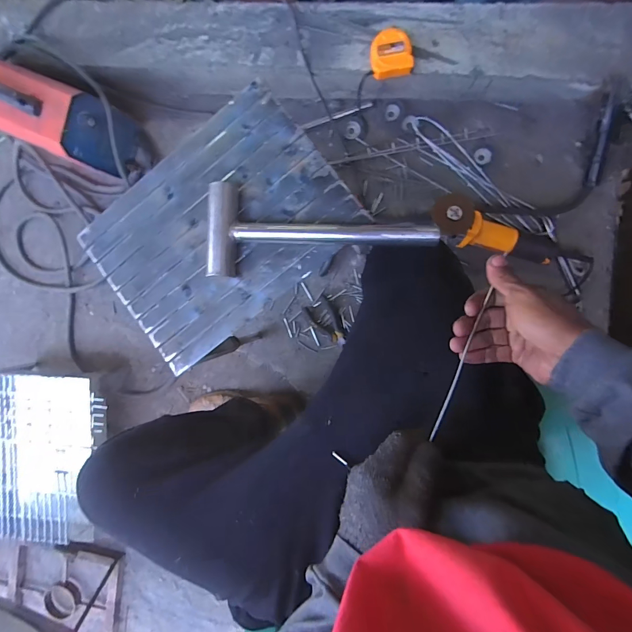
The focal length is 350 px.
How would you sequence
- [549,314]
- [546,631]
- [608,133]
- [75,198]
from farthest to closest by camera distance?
[75,198], [608,133], [549,314], [546,631]

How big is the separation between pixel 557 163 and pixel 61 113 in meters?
1.053

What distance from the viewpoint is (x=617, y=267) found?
75.7cm

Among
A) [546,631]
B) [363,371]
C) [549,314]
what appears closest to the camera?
[546,631]

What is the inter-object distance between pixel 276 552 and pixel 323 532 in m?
0.056

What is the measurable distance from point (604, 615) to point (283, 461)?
1.021 feet

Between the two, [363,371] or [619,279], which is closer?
[363,371]

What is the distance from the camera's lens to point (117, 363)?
94.9 centimetres

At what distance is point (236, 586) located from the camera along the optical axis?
0.392 metres

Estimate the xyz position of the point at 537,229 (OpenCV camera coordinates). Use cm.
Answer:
(49.3, -19.3, 78.4)

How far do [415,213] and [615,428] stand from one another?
0.644m

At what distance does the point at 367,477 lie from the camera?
1.088ft

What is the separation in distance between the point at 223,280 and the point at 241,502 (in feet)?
0.921

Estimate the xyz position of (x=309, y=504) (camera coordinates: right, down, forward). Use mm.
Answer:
(-8, 217, 404)

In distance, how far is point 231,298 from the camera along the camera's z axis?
487 mm

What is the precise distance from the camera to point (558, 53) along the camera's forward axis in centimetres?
69.5

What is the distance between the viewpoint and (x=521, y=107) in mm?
764

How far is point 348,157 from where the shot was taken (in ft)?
2.744

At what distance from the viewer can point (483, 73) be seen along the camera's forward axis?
28.71 inches

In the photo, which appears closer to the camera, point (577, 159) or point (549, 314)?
point (549, 314)

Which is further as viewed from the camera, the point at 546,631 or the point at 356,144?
the point at 356,144

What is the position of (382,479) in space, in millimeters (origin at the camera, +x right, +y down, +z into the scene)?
(62, 152, 326)

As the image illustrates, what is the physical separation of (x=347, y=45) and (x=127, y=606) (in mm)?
1516
